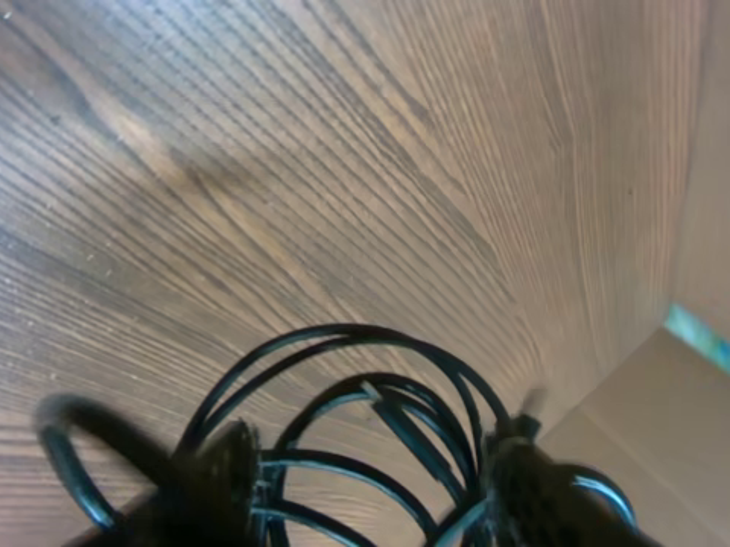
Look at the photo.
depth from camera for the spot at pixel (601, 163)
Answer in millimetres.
The depth is 441 mm.

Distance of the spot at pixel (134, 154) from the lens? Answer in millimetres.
Approximately 221 mm.

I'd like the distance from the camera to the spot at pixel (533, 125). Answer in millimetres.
It's roughly 359 mm from the lens.

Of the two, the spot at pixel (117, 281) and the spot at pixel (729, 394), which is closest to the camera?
The spot at pixel (117, 281) sits closer.

